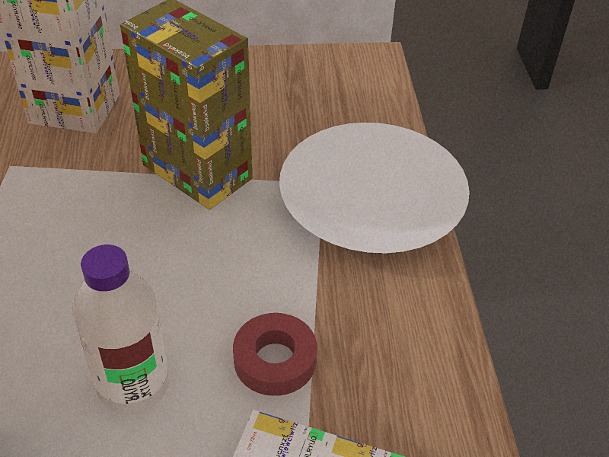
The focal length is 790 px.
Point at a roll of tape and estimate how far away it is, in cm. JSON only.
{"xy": [279, 372], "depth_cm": 61.5}
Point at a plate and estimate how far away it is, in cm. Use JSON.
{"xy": [374, 187], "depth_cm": 78.3}
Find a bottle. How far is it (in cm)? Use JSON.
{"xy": [120, 332], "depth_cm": 53.6}
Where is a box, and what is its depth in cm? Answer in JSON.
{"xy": [190, 100], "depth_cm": 67.5}
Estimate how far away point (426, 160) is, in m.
0.80
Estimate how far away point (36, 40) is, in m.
0.76
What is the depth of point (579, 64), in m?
2.13
